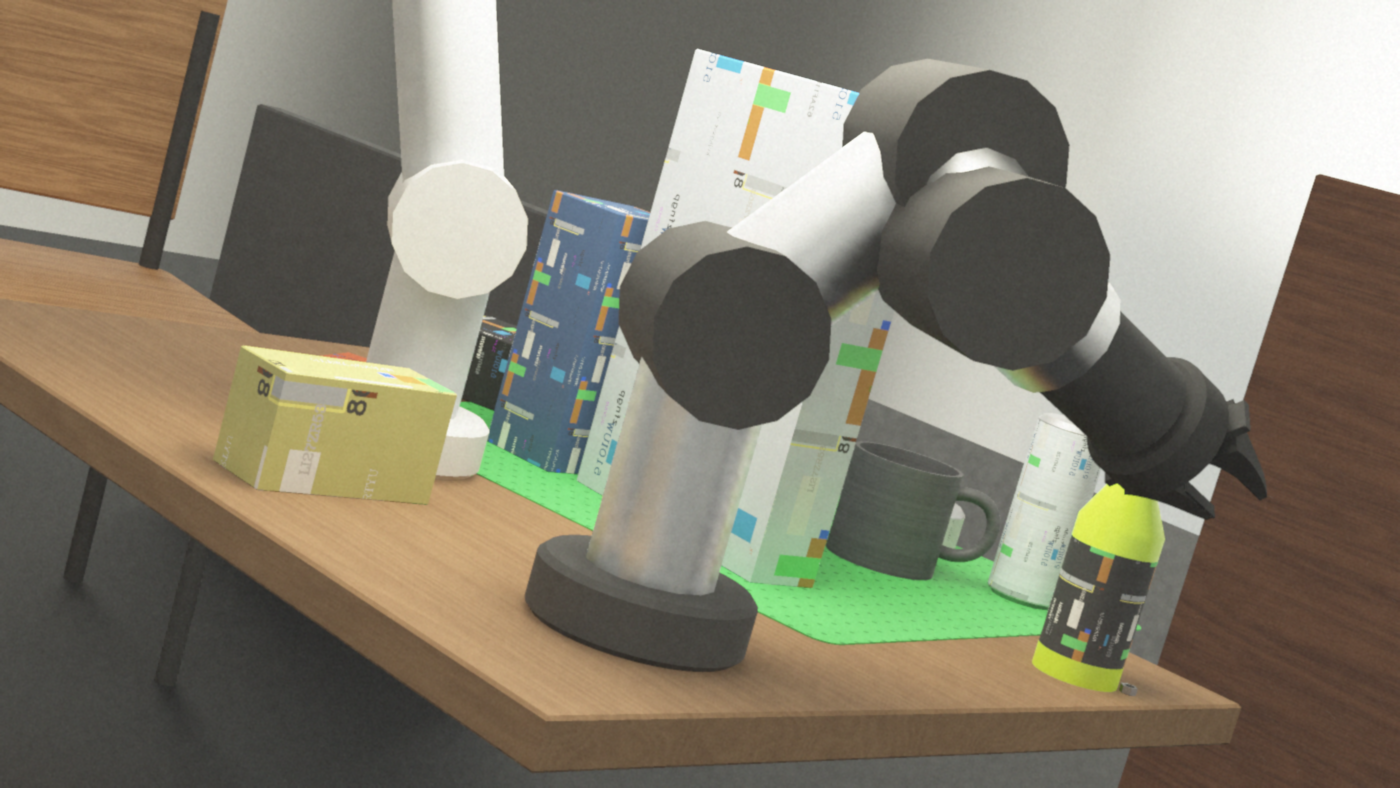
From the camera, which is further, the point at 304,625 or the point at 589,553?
the point at 304,625

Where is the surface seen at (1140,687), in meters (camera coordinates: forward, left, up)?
(1.376, -0.284, -0.189)

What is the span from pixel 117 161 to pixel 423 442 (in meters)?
1.733

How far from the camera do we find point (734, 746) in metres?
1.076

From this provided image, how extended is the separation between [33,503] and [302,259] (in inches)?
22.23

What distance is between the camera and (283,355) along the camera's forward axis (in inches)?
50.22

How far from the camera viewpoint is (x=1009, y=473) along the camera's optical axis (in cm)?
655.5

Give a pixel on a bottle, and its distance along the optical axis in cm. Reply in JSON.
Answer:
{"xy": [1101, 590], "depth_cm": 132.2}

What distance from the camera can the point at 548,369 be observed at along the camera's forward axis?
4.990 feet

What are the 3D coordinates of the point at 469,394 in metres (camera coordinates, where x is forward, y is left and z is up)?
(1.694, 0.183, 0.000)

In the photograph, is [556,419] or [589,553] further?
[556,419]

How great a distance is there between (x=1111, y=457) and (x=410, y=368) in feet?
1.549

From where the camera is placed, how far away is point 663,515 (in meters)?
1.121

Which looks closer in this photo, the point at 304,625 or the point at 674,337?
the point at 674,337

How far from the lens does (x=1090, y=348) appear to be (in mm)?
1098

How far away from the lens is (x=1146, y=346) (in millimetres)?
1135

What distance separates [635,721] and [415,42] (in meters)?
0.528

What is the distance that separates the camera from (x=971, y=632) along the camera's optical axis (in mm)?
1390
